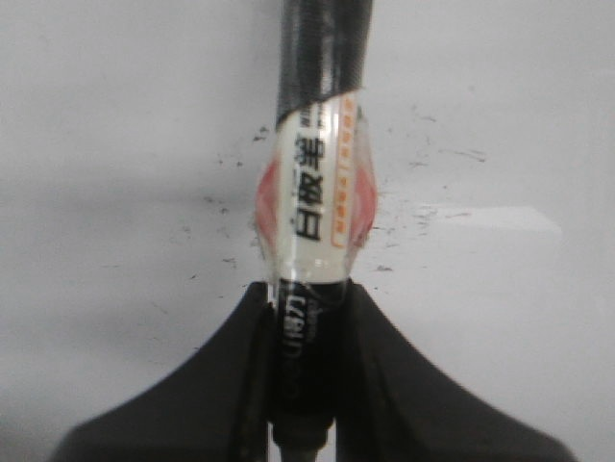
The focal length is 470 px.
### How much farther into the scene does pixel [83, 337] lie than pixel [571, 299]? (in centimeters) Number only.
4.3

### How much farther into the scene does pixel [523, 251] lie than pixel [233, 344]? (in centimeters) Number only.
10.5

### Which sits in front relative to the camera, pixel [443, 299] or pixel [122, 58]?
pixel [122, 58]

